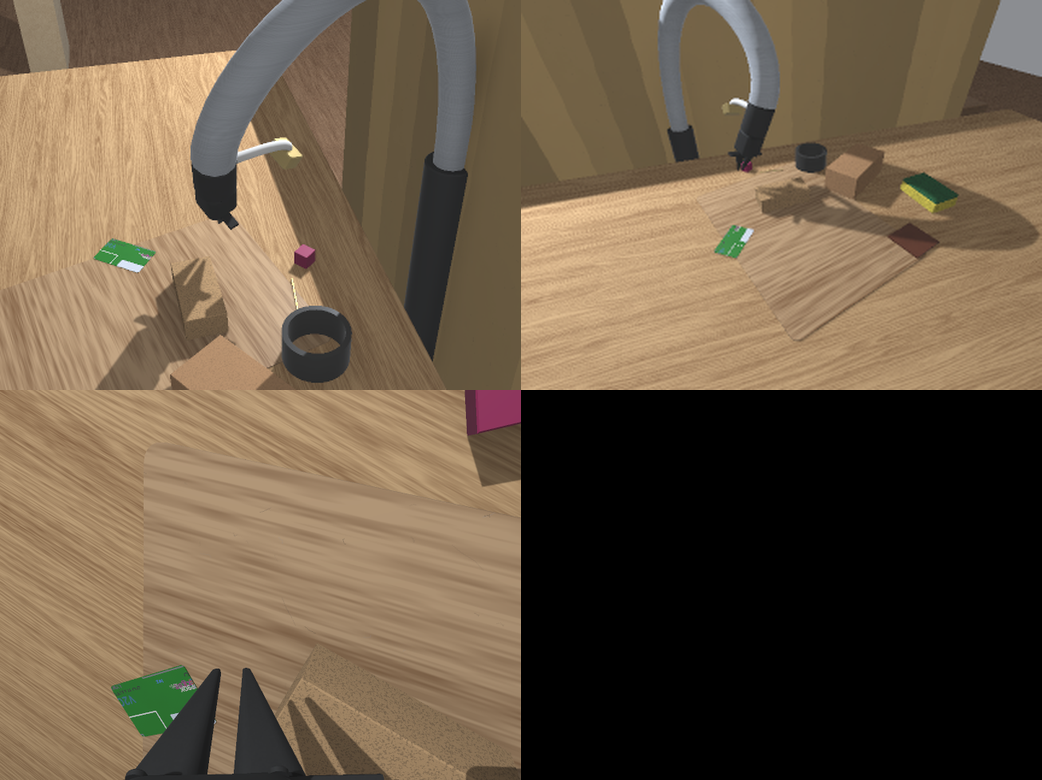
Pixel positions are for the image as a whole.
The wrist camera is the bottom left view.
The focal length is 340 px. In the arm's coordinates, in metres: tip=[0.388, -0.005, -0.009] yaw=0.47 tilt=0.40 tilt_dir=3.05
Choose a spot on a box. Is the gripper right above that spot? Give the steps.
Box: pixel (389, 737)
Where the gripper would land: (290, 594)
Error right in the picture ≈ 0.062 m
Error up in the picture ≈ -0.055 m
Picture right, in the arm's axes = (cos(yaw), sin(yaw)) = (cos(0.47), sin(0.47)) = (0.892, 0.453)
Picture up, in the arm's axes = (-sin(yaw), cos(yaw)) = (-0.453, 0.892)
Move = error right × picture right + error up × picture up = 0.062 × (0.892, 0.453) + (-0.055) × (-0.453, 0.892) = (0.080, -0.021) m
Target = tip + move = (0.388, -0.005) + (0.080, -0.021) = (0.468, -0.026) m
Length of the move = √(0.080² + (-0.021)²) = 0.083 m
Lined up (within 0.02 m)? 0.083 ≥ 0.02, so no
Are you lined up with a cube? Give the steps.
Cube: pixel (507, 398)
Where the gripper would land: (290, 594)
Error right in the picture ≈ 0.087 m
Error up in the picture ≈ 0.095 m
Picture right, in the arm's axes = (cos(yaw), sin(yaw)) = (cos(0.47), sin(0.47)) = (0.892, 0.453)
Picture up, in the arm's axes = (-sin(yaw), cos(yaw)) = (-0.453, 0.892)
Move = error right × picture right + error up × picture up = 0.087 × (0.892, 0.453) + 0.095 × (-0.453, 0.892) = (0.035, 0.124) m
Target = tip + move = (0.388, -0.005) + (0.035, 0.124) = (0.423, 0.119) m
Length of the move = √(0.035² + 0.124²) = 0.129 m
Lined up (within 0.02 m)? 0.129 ≥ 0.02, so no
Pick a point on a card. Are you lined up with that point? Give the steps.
Card: pixel (156, 698)
Where the gripper would land: (290, 594)
Error right in the picture ≈ -0.113 m
Error up in the picture ≈ -0.104 m
Picture right, in the arm's axes = (cos(yaw), sin(yaw)) = (cos(0.47), sin(0.47)) = (0.892, 0.453)
Picture up, in the arm's axes = (-sin(yaw), cos(yaw)) = (-0.453, 0.892)
Move = error right × picture right + error up × picture up = -0.113 × (0.892, 0.453) + (-0.104) × (-0.453, 0.892) = (-0.054, -0.144) m
Target = tip + move = (0.388, -0.005) + (-0.054, -0.144) = (0.334, -0.149) m
Length of the move = √((-0.054)² + (-0.144)²) = 0.154 m
Lined up (within 0.02 m)? 0.154 ≥ 0.02, so no
